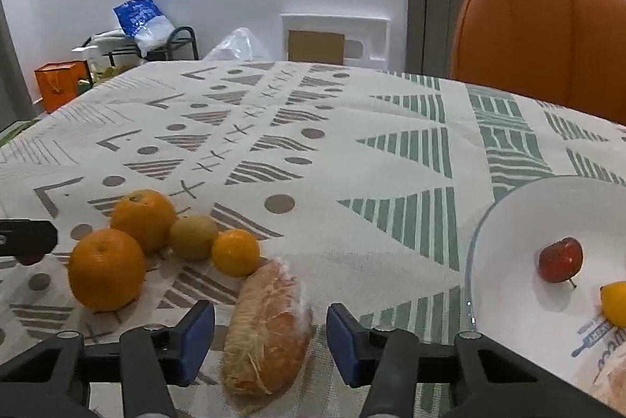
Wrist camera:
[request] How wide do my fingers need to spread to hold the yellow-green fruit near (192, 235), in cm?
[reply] 2.6
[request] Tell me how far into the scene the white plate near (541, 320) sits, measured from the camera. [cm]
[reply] 15.8
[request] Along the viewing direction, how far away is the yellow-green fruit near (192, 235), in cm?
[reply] 21.2
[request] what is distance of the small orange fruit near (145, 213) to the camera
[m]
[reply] 0.215
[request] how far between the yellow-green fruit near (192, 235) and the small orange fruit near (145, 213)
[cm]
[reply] 3.0
